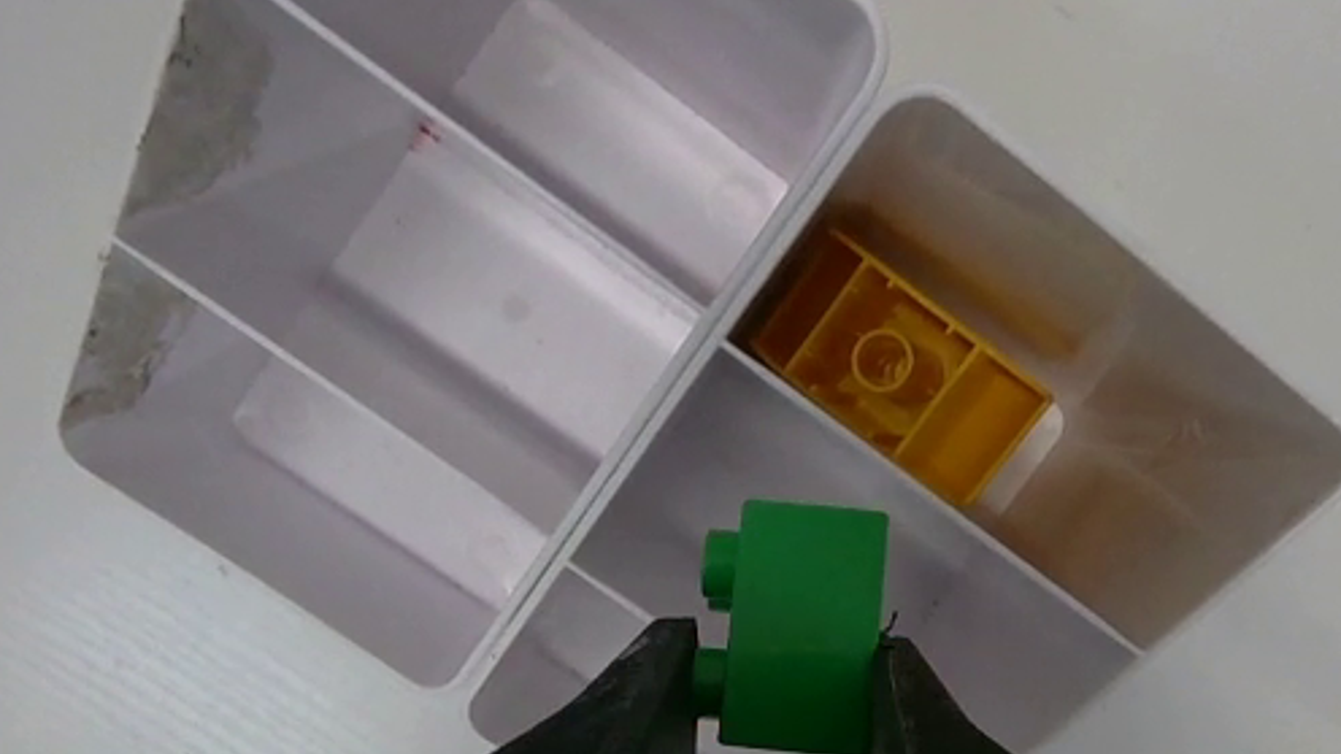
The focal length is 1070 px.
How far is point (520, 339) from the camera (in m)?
0.276
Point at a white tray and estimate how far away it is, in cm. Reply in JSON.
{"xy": [866, 28], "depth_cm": 14.8}
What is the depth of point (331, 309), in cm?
27.1
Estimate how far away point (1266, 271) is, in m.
0.298
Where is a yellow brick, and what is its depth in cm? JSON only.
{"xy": [907, 377], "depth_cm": 22.7}
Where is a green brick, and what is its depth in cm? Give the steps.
Position in the image: (804, 622)
Endpoints: (779, 749), (802, 504)
Span in the image = √((802 - 779)² + (749 - 504)²) = 246 px
Physical span ≈ 3.5 cm
Distance from the camera = focal length × physical span / span in the image = 1070 × 3.5 / 246 = 15.2 cm
